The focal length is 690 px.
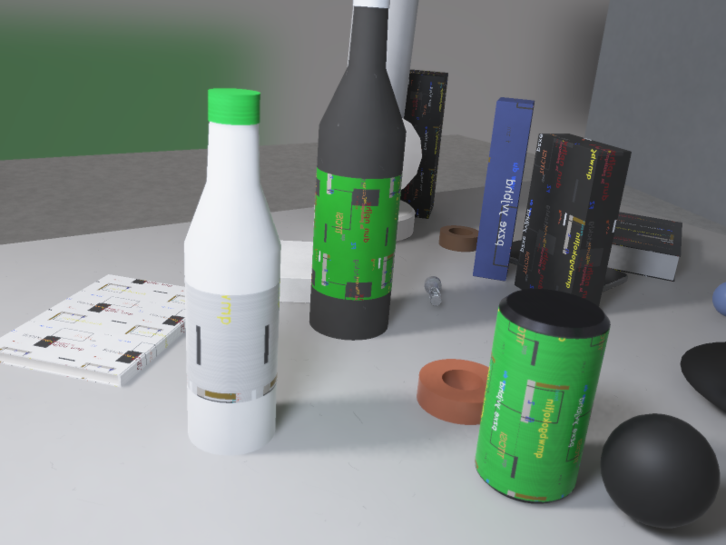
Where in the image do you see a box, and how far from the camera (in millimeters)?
[503,187], 764 millimeters

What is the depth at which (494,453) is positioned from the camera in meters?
0.430

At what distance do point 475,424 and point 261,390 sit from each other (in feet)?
0.543

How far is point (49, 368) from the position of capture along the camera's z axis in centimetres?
53.6

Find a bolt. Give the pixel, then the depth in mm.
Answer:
[434,290], 717 mm

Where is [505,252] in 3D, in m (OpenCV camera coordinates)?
(0.163, -0.023, 0.787)

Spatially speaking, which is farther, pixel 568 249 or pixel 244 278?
pixel 568 249

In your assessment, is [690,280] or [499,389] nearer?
[499,389]

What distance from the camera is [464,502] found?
1.403 feet

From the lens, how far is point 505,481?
42.8 centimetres

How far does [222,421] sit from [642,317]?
0.482 m

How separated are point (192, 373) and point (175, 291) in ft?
0.814

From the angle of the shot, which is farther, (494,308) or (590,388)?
(494,308)

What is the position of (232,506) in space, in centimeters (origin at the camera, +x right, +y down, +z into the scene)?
(-7.7, 13.9, 40.9)

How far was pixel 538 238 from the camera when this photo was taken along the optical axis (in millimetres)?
741

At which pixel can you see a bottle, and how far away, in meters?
(232,288), 0.413 meters

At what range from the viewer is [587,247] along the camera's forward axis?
26.91 inches

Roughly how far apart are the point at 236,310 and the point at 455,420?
19.2 centimetres

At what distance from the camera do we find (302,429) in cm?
48.9

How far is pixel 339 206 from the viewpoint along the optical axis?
58.5 centimetres
